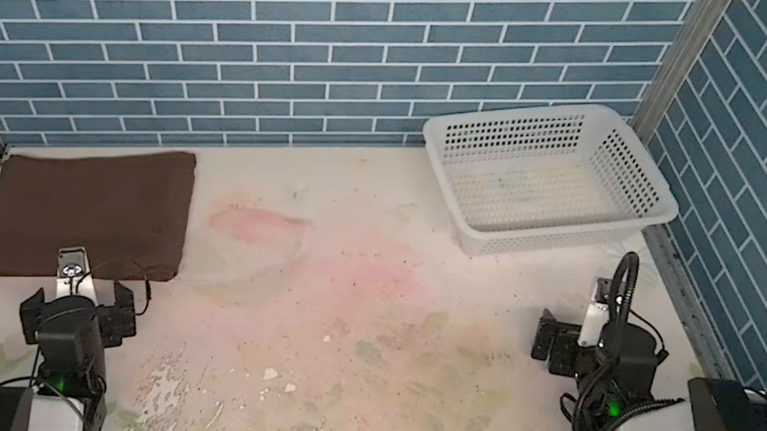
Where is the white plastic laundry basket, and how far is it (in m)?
(509, 179), 1.188 m
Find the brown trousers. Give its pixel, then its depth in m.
(131, 215), 1.119 m
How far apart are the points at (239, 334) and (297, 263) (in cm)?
15.6
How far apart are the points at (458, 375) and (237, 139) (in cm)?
58.9
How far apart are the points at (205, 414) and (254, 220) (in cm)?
34.7
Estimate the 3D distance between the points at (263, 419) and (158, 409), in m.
0.14
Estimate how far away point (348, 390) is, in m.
0.94
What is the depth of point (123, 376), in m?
0.96
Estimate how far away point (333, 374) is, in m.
0.95
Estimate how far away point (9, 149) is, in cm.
125.0
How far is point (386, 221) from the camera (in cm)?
114.4
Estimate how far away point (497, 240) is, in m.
1.02
